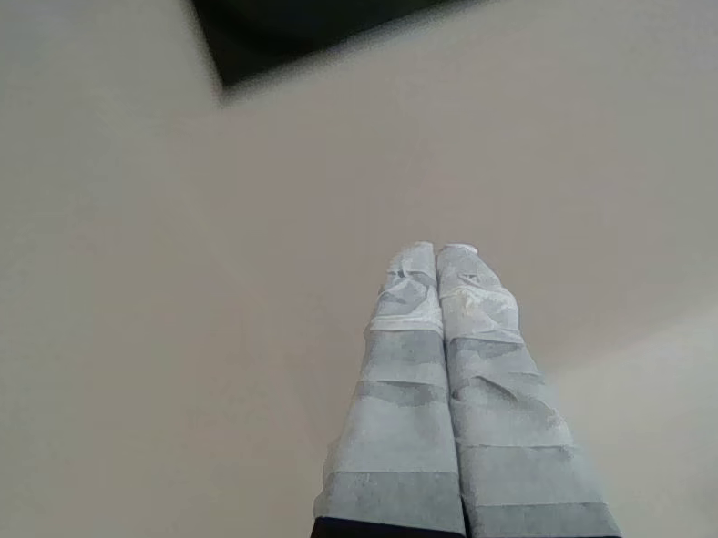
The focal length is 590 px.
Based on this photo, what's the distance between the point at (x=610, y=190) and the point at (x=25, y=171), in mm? about 284 mm
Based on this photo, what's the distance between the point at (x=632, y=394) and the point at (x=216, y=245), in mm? about 190 mm
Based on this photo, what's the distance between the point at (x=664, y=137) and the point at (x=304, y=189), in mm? about 168 mm
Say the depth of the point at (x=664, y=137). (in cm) about 27.0 cm
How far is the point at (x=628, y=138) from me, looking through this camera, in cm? about 27.2 cm
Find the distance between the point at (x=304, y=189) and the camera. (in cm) about 28.3 cm
